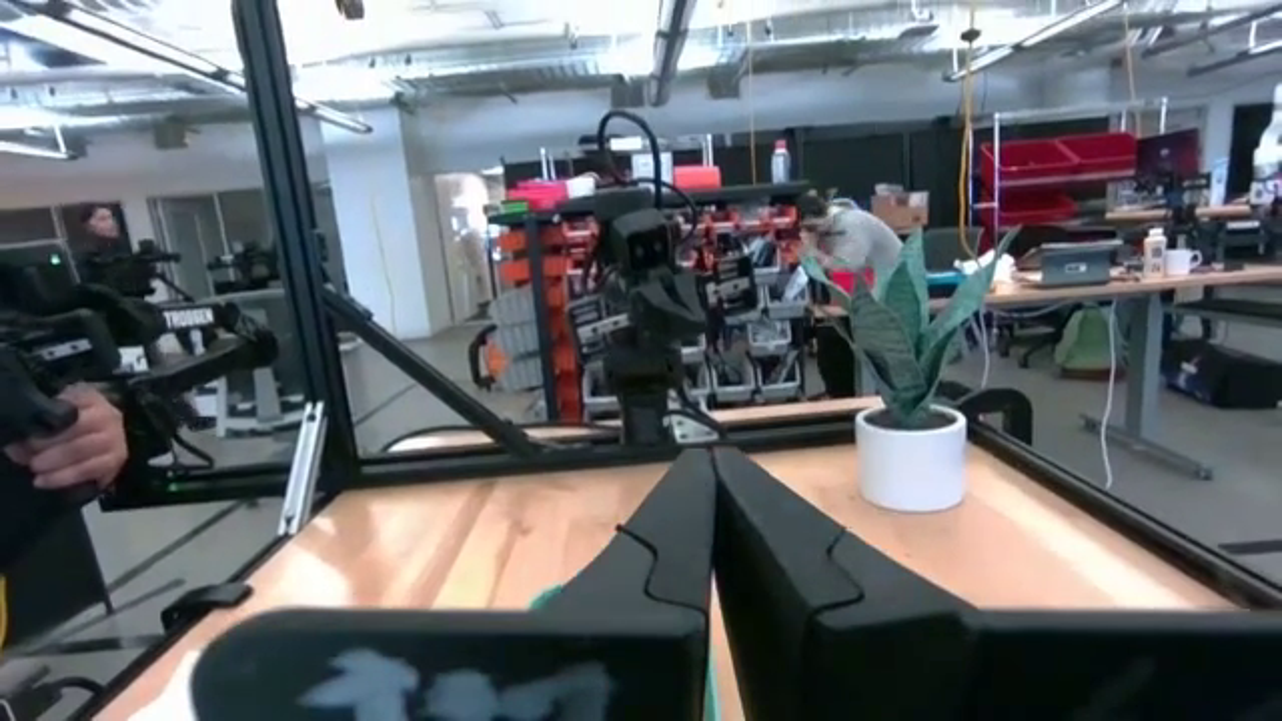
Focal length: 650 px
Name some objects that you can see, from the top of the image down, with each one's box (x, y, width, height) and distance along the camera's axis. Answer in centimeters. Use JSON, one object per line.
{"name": "computer monitor", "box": [1136, 128, 66, 50], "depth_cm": 348.8}
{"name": "red storage bin", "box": [1058, 132, 80, 44], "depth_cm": 369.8}
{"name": "red storage bin", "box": [980, 140, 98, 50], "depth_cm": 371.3}
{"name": "cardboard box", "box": [871, 186, 58, 44], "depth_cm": 358.4}
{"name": "red storage bin", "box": [982, 192, 94, 36], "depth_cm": 374.5}
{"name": "white bottle", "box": [1142, 226, 26, 54], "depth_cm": 234.3}
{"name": "potted plant", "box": [803, 232, 193, 281], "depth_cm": 56.3}
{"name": "white mug", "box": [1164, 248, 38, 28], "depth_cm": 230.4}
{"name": "green backpack", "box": [1054, 306, 70, 67], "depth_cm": 352.0}
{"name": "black bag", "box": [1162, 338, 120, 71], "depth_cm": 313.1}

